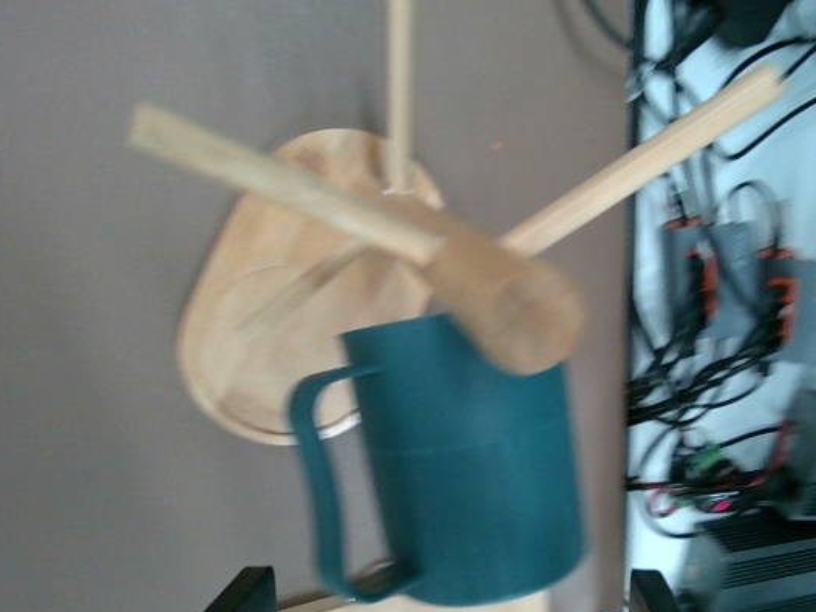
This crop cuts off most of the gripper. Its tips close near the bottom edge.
Please give the three-axis offset from the jaws to the teal cup at pixel (462,464). Answer in a sentence.
Answer:
To land the fingertips on the teal cup at pixel (462,464), translate the gripper 0.1 in to the right, 1.3 in up and 1.0 in forward.
